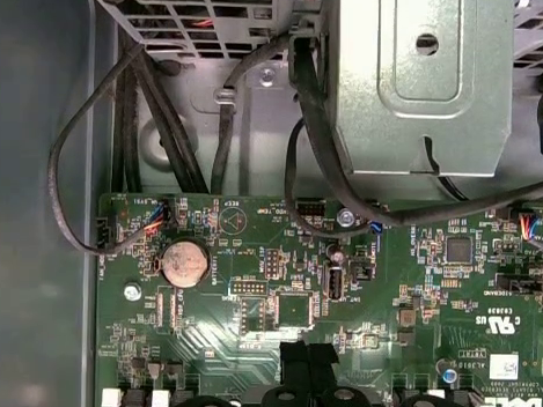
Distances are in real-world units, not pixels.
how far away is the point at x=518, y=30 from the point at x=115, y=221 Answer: approx. 18 cm
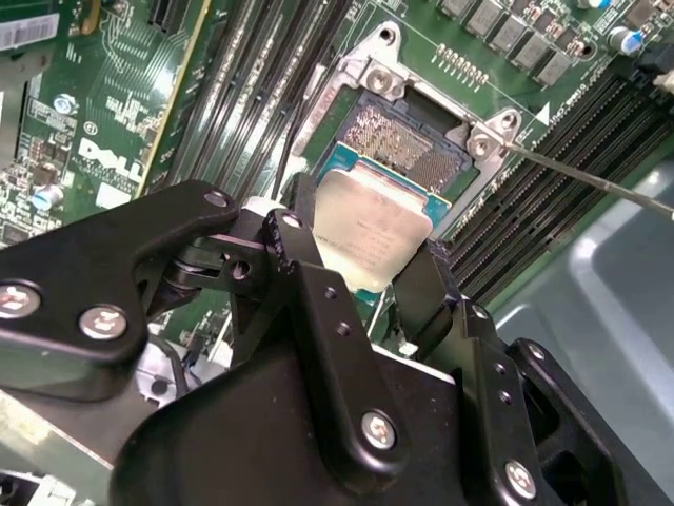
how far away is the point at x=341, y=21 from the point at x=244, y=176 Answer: approx. 7 cm
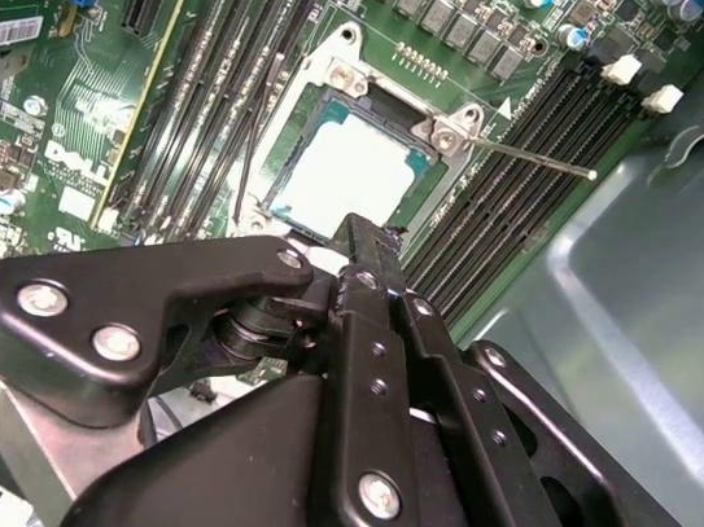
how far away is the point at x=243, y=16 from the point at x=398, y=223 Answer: approx. 10 cm
